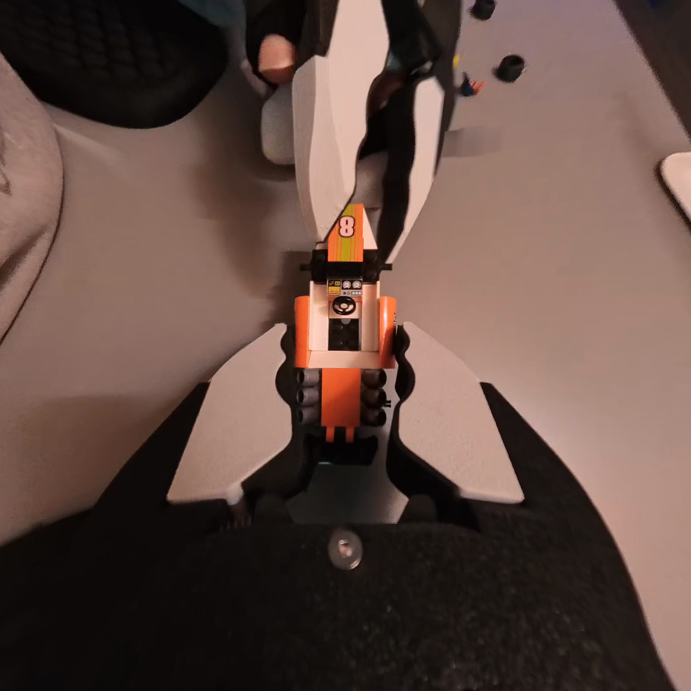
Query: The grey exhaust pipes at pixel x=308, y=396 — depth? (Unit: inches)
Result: 4.7
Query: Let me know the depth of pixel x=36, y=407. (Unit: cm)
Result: 14.1
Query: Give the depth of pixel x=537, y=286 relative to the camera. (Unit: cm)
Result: 20.0
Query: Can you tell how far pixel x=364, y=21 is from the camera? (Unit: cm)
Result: 10.3
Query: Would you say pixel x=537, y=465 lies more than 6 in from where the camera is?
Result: No.
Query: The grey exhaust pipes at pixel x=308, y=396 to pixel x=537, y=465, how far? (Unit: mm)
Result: 80
